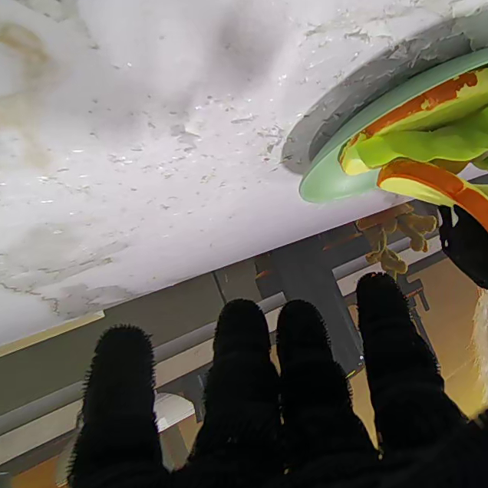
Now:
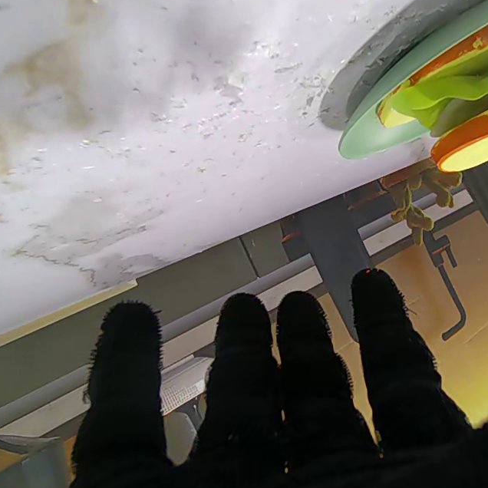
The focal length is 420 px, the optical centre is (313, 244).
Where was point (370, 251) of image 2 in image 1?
[344, 291]
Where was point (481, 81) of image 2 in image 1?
[431, 142]
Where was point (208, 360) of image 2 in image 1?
[173, 394]
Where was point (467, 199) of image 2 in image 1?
[439, 244]
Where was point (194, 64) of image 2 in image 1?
[149, 114]
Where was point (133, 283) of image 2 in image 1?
[100, 314]
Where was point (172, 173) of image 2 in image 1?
[135, 209]
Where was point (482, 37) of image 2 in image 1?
[429, 99]
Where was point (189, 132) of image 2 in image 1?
[150, 172]
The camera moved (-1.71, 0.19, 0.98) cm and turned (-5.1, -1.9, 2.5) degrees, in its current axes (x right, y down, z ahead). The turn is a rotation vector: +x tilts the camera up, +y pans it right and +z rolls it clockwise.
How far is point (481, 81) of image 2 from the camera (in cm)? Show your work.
Match in image 1: (431, 142)
Lens distortion: small
Without the rotation = (431, 142) rotated by (5.1, 1.9, -2.5) degrees = (444, 95)
Shift in x = 444 - 481 = -37 px
Pixels from centre = 444 - 313 = 131 px
Depth = (focal length * move right - pixels from centre * move ahead) / shift = (420 * (-1.71) - 131 * 0.98) / (-37) = (-718.2 - 128.38) / (-37) = -846.58 / (-37) = 22.9 cm
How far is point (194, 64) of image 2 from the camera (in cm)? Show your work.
Match in image 1: (149, 114)
Lens distortion: small
Without the rotation = (149, 114) rotated by (5.1, 1.9, -2.5) degrees = (154, 81)
Shift in x = 154 - 194 = -40 px
Pixels from centre = 154 - 313 = -159 px
Depth = (focal length * move right - pixels from centre * move ahead) / shift = (420 * (-1.71) - (-159) * 0.98) / (-40) = (-718.2 - (-155.82)) / (-40) = -562.38 / (-40) = 14.1 cm
